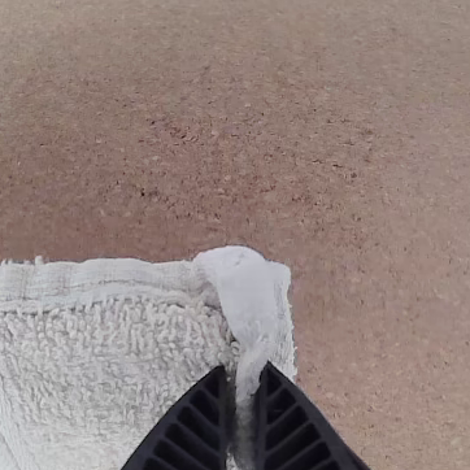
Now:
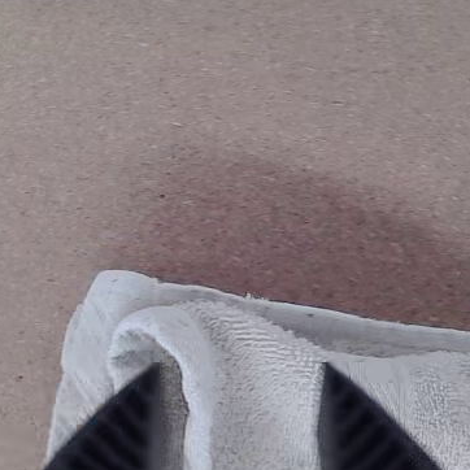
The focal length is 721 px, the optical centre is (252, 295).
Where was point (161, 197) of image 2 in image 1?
out of view
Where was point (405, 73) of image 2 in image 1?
out of view
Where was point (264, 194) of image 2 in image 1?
out of view
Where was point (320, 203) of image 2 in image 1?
out of view
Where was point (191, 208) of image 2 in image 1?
out of view
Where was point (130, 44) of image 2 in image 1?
out of view
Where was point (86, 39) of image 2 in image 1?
out of view
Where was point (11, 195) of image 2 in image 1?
out of view
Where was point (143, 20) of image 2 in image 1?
out of view
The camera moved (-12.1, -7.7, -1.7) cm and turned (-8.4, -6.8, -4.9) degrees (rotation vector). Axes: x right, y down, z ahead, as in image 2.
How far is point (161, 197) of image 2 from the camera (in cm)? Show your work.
Match in image 1: out of view, so can't triangulate
Estimated depth ≈ 25.6 cm
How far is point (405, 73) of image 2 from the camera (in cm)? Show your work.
Match in image 1: out of view, so can't triangulate
Estimated depth ≈ 25.2 cm
